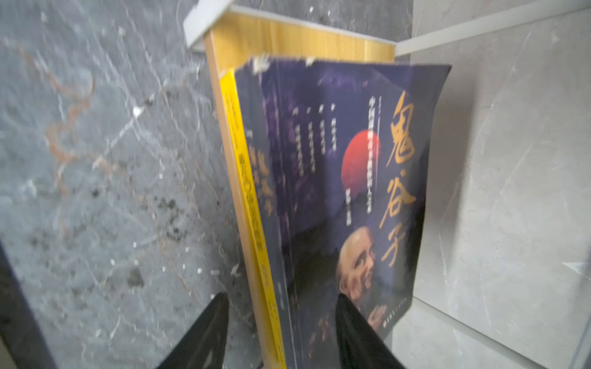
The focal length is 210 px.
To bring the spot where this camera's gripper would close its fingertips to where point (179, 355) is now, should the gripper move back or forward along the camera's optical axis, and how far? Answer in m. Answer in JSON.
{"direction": "back", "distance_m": 0.034}

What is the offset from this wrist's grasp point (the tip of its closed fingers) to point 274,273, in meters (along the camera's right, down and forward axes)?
(-0.006, -0.007, 0.015)

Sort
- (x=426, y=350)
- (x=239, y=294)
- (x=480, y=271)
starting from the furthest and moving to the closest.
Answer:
(x=426, y=350) → (x=480, y=271) → (x=239, y=294)

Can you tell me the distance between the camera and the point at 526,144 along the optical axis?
266 mm

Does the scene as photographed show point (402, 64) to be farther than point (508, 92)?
No

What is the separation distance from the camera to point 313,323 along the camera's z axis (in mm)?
122

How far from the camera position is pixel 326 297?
12.5 centimetres

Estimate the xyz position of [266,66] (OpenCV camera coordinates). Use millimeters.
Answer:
(-7, -42, 78)

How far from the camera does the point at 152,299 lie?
13.8 cm

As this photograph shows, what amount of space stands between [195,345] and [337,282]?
0.293ft

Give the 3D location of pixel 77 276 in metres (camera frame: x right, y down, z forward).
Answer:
(-0.112, 0.047, 0.112)

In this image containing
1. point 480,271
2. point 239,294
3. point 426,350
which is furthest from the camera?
point 426,350

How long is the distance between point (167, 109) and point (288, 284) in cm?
11.7

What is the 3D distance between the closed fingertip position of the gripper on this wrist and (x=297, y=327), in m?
0.031

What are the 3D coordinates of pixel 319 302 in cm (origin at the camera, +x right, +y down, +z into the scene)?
(2.1, 6.5, 12.2)

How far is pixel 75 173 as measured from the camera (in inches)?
4.12

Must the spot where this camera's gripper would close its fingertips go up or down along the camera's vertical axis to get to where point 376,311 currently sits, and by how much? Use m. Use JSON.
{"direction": "down", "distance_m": 0.045}

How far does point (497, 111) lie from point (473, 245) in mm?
198

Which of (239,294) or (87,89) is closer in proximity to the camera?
(87,89)

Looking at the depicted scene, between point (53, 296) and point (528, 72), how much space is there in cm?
47.2

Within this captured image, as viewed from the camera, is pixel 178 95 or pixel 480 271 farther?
pixel 480 271

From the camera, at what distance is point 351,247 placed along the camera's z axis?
0.131 m

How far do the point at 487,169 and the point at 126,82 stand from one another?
0.427m

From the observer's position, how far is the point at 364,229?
135 mm

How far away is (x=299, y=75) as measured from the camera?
8.5 centimetres

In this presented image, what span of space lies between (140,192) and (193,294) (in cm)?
8.1

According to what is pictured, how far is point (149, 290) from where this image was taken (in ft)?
0.446
